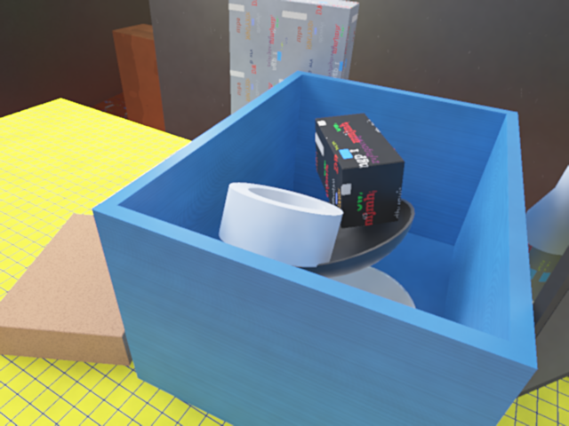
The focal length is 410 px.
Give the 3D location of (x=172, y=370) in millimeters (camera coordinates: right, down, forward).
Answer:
(-106, 150, 386)

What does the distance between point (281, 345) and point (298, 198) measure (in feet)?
0.570

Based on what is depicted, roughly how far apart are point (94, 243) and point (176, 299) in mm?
259

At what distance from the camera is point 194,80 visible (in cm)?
124.7

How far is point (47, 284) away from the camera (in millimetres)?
461

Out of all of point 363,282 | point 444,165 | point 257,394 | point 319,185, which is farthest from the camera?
point 319,185

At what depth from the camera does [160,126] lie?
2.596 m

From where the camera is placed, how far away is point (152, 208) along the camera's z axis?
0.349 metres

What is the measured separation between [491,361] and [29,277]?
47.4 cm

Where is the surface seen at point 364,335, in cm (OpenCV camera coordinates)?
(5.0, 7.5, 25.2)

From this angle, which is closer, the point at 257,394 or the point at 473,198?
the point at 257,394

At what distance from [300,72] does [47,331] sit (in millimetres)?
458

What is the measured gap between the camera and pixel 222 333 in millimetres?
317

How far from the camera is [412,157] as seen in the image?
0.587m

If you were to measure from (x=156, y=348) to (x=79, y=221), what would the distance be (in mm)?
266

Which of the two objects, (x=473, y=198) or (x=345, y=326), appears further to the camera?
(x=473, y=198)

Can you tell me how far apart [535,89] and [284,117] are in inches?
23.04

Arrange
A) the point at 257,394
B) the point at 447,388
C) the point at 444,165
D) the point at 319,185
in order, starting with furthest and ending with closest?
the point at 319,185
the point at 444,165
the point at 257,394
the point at 447,388

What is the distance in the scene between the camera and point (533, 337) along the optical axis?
0.228 metres

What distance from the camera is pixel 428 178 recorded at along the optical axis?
1.949 feet

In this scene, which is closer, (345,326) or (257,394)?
(345,326)

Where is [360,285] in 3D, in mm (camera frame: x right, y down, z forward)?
(100, 95, 537)

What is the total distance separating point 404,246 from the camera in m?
0.627
